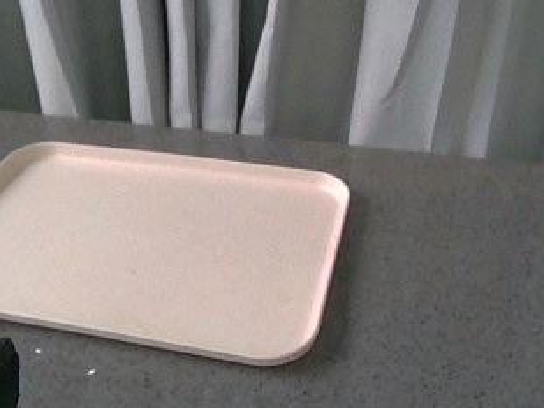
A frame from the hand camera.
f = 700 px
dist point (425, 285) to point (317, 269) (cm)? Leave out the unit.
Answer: 7.6
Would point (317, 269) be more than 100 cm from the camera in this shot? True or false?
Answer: False
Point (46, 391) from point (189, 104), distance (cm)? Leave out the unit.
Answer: 35.2
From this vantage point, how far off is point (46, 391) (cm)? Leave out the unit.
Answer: 40.9
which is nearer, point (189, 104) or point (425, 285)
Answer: point (425, 285)
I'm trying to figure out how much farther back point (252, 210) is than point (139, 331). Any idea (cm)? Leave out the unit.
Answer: 12.4
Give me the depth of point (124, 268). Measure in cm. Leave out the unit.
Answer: 50.7
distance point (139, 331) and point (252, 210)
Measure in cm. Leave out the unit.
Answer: 16.1
